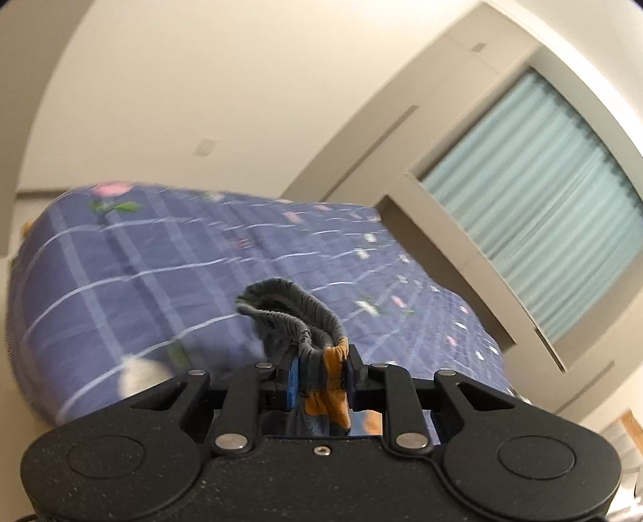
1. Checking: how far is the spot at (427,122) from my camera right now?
179.3 centimetres.
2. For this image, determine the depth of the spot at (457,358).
78.2 centimetres.
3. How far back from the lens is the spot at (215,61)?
95.1 centimetres.
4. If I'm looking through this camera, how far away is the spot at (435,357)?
67.0 centimetres.
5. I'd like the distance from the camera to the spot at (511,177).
202.0 centimetres.
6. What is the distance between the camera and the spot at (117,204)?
27.1 centimetres.
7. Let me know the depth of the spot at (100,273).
19.7 centimetres.
